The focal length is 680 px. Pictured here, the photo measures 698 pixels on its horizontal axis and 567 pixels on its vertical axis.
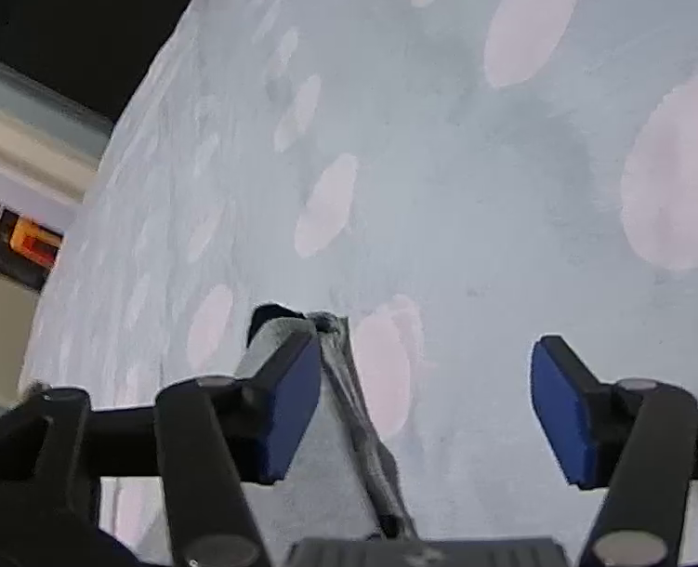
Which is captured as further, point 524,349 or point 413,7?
point 413,7

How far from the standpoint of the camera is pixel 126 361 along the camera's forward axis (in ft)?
2.415

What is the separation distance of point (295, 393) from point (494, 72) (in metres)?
0.271

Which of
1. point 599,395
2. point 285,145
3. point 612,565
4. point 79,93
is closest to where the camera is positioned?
point 612,565

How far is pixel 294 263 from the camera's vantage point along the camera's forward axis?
45.8 centimetres

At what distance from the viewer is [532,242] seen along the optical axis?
0.272 meters

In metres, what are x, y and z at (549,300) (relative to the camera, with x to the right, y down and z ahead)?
(0.074, 0.007, 0.252)

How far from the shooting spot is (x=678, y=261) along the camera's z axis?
0.207 meters

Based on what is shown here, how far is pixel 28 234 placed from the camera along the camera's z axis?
12.767 ft

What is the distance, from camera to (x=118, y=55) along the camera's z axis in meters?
2.403

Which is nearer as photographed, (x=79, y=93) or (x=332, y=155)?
(x=332, y=155)

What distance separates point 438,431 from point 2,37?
257.4 centimetres

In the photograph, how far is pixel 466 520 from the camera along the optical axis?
0.814 ft

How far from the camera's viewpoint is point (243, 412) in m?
0.096

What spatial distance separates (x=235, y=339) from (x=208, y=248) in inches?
6.29

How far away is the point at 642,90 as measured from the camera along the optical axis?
245 millimetres

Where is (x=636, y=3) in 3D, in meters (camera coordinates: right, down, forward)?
(0.122, -0.118, 0.263)

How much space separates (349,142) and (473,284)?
192mm

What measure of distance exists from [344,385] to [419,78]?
19.0 centimetres

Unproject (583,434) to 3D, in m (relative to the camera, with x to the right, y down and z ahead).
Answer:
(0.031, 0.021, 0.090)

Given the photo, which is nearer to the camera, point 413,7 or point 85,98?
point 413,7

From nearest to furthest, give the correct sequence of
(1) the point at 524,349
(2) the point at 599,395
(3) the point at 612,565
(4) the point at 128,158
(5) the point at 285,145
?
(3) the point at 612,565 < (2) the point at 599,395 < (1) the point at 524,349 < (5) the point at 285,145 < (4) the point at 128,158

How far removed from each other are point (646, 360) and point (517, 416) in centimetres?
5.6
